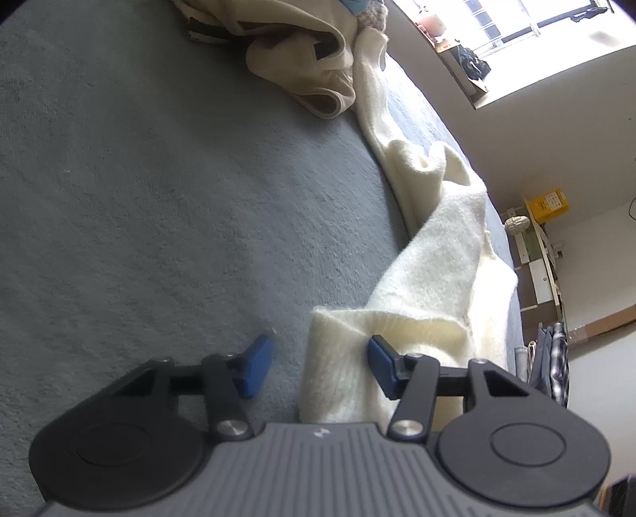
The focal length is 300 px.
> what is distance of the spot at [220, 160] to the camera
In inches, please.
7.0 inches
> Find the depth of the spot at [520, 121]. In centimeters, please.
133.1 centimeters
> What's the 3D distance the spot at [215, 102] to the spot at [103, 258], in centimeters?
14.3 centimeters
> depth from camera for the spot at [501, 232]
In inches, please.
39.0 inches
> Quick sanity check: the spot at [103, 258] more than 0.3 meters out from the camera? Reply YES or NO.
NO
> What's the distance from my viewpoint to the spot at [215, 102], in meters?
0.186 meters
